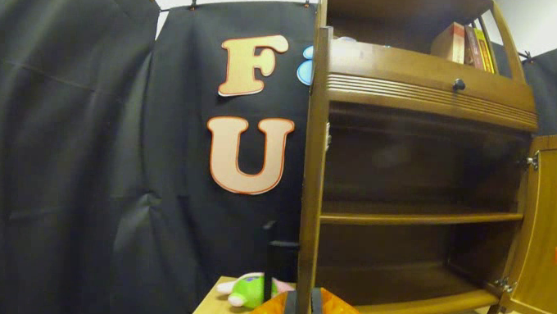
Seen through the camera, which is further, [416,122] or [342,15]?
[342,15]

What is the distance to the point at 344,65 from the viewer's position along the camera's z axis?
451 mm

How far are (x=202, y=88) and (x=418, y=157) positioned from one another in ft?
2.797

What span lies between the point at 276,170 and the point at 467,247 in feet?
2.426

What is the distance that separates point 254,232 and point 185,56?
87.0cm

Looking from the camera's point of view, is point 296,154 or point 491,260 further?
point 296,154

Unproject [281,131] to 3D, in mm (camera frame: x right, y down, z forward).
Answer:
(9, -105, 944)

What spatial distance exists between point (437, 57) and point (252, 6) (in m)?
0.915

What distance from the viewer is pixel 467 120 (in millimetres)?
435

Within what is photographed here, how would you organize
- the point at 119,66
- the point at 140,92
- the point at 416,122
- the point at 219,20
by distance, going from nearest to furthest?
the point at 416,122 → the point at 119,66 → the point at 140,92 → the point at 219,20

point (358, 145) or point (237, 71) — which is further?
point (237, 71)

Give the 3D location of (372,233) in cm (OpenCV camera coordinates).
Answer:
(30.9, 28.6, 79.5)

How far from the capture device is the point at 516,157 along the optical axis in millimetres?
466

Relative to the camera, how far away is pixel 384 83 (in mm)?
445

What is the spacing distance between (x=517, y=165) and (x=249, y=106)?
900mm

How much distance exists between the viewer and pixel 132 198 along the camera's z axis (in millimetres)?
837

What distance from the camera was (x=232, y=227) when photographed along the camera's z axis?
966 millimetres

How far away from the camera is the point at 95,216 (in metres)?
0.666

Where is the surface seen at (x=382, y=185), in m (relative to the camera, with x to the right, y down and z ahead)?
(0.326, 0.100, 0.776)

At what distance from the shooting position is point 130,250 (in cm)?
78.7

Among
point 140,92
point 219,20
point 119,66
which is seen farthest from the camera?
point 219,20

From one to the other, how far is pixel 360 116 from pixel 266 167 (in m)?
0.519

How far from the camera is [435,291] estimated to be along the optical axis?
554 mm
